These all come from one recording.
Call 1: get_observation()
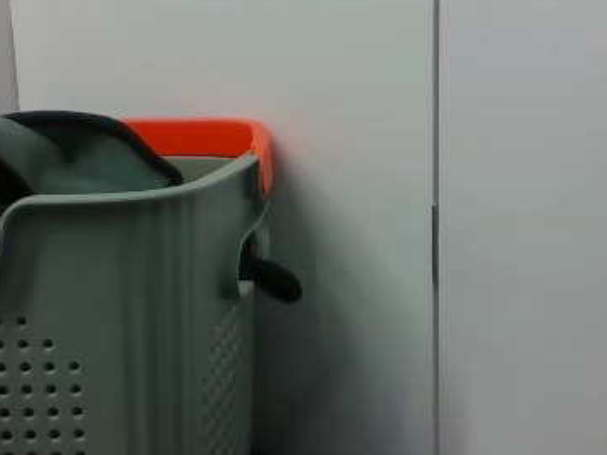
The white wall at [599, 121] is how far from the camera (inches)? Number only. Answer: 18.3
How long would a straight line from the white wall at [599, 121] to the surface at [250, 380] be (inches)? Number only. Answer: 9.8
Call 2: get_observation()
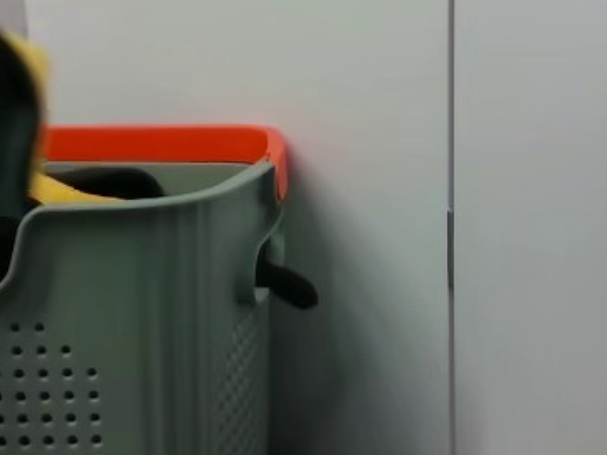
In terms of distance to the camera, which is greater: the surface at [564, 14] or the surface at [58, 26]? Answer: surface at [58, 26]
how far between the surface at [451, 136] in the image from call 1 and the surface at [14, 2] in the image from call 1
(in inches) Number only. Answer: 15.9
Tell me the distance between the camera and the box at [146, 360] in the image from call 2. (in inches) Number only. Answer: 17.0
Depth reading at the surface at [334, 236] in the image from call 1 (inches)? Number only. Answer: 23.7
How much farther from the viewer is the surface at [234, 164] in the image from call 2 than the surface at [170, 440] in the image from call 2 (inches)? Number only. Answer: 7.3
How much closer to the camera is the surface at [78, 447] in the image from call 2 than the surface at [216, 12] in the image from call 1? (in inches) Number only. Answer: 7.4
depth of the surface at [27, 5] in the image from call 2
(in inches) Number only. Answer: 30.5
